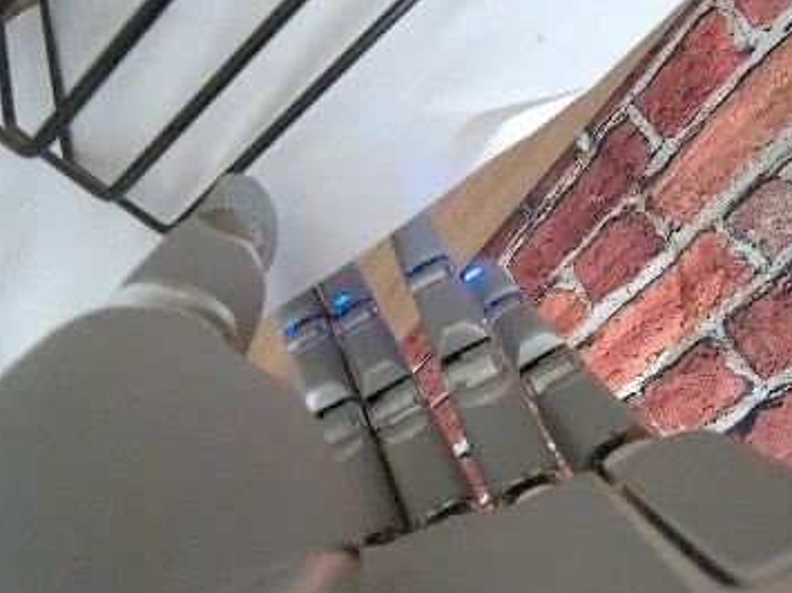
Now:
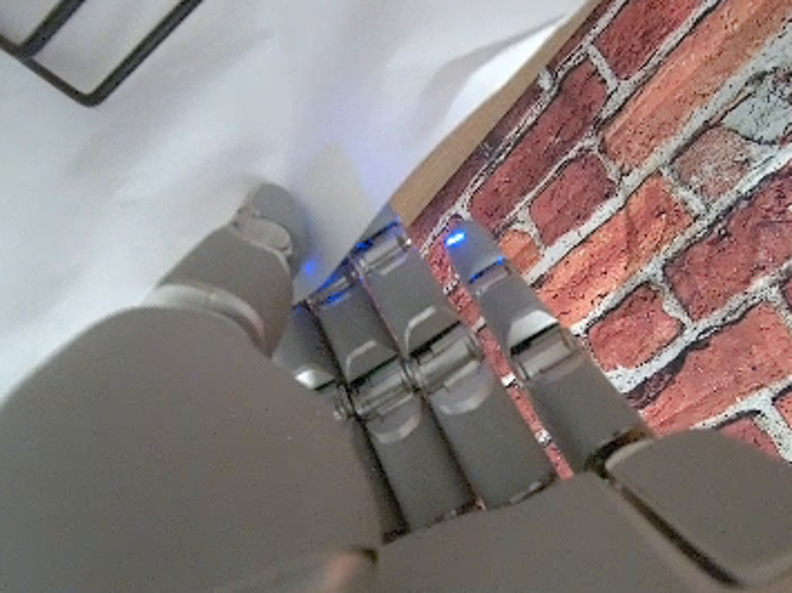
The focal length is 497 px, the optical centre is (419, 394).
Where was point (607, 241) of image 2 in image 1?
[660, 298]
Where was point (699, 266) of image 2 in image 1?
[764, 321]
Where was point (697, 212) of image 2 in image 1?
[758, 267]
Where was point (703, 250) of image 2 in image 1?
[768, 305]
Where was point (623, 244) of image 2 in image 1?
[678, 300]
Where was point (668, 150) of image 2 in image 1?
[720, 204]
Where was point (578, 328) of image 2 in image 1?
[633, 386]
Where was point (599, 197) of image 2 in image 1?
[648, 253]
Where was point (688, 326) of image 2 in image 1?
[757, 384]
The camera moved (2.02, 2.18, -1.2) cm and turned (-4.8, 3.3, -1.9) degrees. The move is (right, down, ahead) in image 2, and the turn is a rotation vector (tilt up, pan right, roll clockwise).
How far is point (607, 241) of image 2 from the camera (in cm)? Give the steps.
In image 1: (660, 298)
Lens distortion: small, but non-square pixels can throw off triangulation
Depth: about 48.9 cm
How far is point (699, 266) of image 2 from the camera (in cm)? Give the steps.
In image 1: (764, 321)
Lens distortion: small, but non-square pixels can throw off triangulation
Depth: about 43.5 cm
